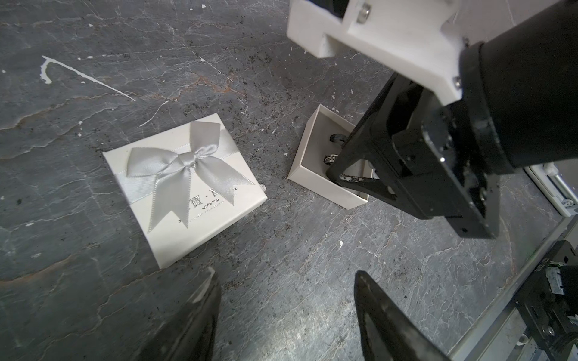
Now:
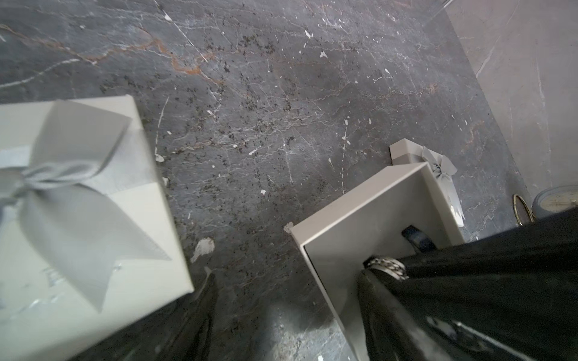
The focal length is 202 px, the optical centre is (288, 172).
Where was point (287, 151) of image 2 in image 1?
[295, 126]
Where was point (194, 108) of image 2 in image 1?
[233, 112]
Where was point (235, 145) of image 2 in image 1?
[262, 129]
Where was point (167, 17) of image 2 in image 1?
[202, 59]
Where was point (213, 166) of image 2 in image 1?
[253, 144]
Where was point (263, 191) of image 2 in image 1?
[285, 154]
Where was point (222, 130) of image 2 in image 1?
[252, 122]
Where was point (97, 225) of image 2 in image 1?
[222, 171]
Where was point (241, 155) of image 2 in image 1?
[267, 135]
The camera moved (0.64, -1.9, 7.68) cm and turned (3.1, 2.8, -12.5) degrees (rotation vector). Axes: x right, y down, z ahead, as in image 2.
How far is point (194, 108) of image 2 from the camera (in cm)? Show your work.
Same point in image 1: (233, 112)
Lens distortion: small
Without the rotation = (233, 112) rotated by (-3.1, -2.8, 12.5) degrees = (236, 112)
Disparity in x = 236 - 194 = 42 px
Pixels from centre = 236 - 288 = -52 px
Depth = (focal length × move right - pixels from centre × move ahead) / disparity = (202 × 0.64 - (-52) × 7.68) / 42 = (129.28 - (-399.36)) / 42 = 528.64 / 42 = 12.6 cm
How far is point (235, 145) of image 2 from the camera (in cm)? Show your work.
Same point in image 1: (262, 129)
Lens distortion: small
Without the rotation = (262, 129) rotated by (-3.1, -2.8, 12.5) degrees = (261, 134)
Disparity in x = 261 - 235 = 26 px
Pixels from centre = 261 - 288 = -27 px
Depth = (focal length × move right - pixels from centre × move ahead) / disparity = (202 × 0.64 - (-27) × 7.68) / 26 = (129.28 - (-207.36)) / 26 = 336.64 / 26 = 12.9 cm
